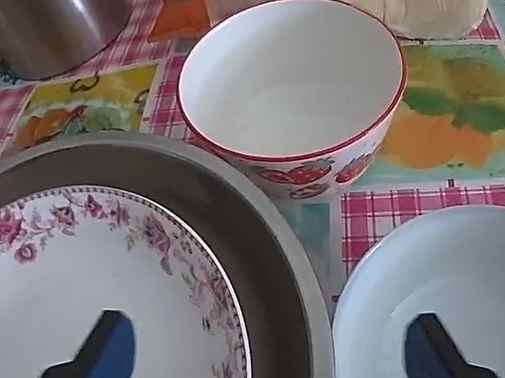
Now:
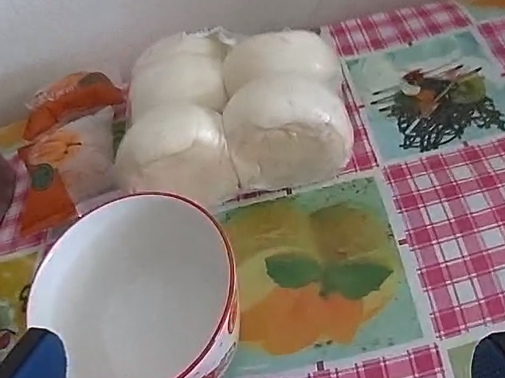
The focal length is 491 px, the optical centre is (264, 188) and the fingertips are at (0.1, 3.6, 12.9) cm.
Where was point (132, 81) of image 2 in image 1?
out of view
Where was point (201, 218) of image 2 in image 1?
[373, 23]
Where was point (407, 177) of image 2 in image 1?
out of view
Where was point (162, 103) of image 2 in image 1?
out of view
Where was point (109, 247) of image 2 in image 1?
[265, 43]
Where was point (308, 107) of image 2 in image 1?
out of view
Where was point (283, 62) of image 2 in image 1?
out of view
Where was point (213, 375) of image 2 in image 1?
[360, 165]
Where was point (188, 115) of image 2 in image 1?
out of view
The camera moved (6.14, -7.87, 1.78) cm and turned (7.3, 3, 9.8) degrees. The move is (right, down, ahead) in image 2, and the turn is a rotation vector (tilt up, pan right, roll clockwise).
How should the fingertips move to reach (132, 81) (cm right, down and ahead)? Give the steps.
Same point in image 1: out of view, so can't triangulate
Depth by eye ≈ 33.5 cm
Right of the camera ≈ -9.4 cm
Down from the camera ≈ -7.6 cm
From the fingertips = (right, down, depth) - fingertips = (-9.4, -7.6, 33.5) - (0.1, 3.6, 12.9) = (-9.5, -11.2, 20.6) cm
Would the fingertips close on that exact spot? no
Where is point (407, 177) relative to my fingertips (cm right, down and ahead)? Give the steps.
Same point in image 1: out of view, so can't triangulate
Depth by eye ≈ 30.4 cm
Right of the camera ≈ 9.1 cm
Down from the camera ≈ -0.7 cm
From the fingertips = (right, down, depth) - fingertips = (9.1, -0.7, 30.4) - (0.1, 3.6, 12.9) = (9.0, -4.3, 17.5) cm
Would the fingertips close on that exact spot? no
